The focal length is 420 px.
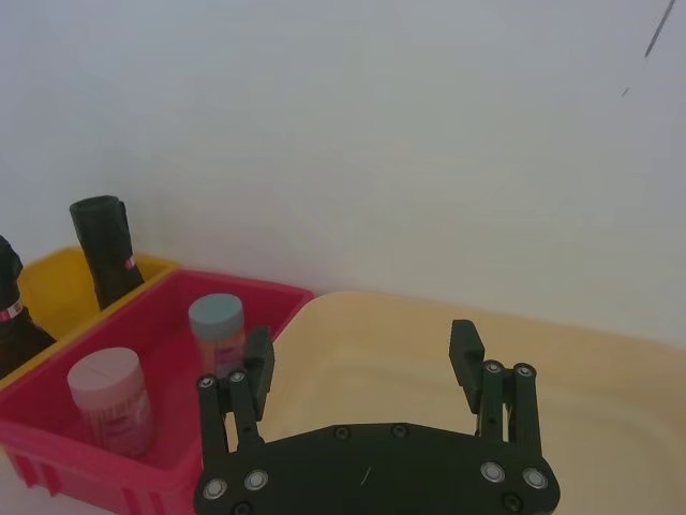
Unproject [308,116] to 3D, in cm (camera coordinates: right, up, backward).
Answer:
(-3.4, 13.1, -39.0)

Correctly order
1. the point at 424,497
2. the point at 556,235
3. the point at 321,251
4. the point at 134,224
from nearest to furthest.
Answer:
the point at 424,497, the point at 556,235, the point at 321,251, the point at 134,224

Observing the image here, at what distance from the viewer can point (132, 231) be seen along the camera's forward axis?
520 mm

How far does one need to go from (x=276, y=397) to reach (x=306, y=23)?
322mm

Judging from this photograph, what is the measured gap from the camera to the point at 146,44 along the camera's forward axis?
1.363ft

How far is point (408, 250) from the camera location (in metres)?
0.41

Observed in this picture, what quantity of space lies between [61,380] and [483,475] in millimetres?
374

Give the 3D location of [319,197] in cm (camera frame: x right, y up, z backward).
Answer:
(-2.5, 5.9, -42.1)

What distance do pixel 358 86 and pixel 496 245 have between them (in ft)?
0.61

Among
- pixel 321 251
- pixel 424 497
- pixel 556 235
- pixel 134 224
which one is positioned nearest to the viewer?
pixel 424 497

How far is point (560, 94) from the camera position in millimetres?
316

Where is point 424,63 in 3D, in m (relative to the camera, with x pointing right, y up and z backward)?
(0.065, 0.156, -0.339)

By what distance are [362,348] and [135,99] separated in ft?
1.18

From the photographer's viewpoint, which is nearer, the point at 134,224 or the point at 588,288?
the point at 588,288

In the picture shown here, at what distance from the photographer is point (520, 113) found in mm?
331

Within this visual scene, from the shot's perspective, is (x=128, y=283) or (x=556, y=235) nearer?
(x=556, y=235)

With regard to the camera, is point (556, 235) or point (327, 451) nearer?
point (327, 451)

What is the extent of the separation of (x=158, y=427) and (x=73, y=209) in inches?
8.93

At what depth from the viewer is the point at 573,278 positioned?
369 mm

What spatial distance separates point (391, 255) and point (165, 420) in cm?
25.9

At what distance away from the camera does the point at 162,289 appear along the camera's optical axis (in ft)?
1.51

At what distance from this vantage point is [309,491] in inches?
3.95

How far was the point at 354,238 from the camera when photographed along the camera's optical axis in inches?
16.83
